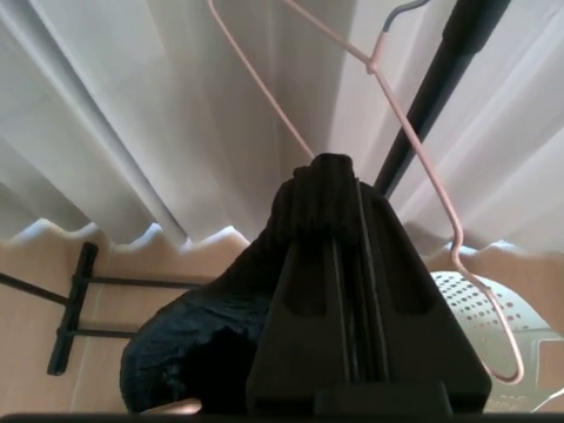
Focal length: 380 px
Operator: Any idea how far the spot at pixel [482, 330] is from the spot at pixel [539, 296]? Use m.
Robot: 0.35
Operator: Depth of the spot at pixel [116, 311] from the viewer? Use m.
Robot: 1.23
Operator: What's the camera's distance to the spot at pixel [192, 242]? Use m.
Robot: 1.31
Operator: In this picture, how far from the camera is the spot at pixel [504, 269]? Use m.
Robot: 1.30
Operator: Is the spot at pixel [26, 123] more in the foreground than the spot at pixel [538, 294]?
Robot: yes
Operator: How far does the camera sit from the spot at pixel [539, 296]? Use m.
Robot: 1.27
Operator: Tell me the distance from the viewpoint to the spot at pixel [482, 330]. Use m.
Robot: 1.11
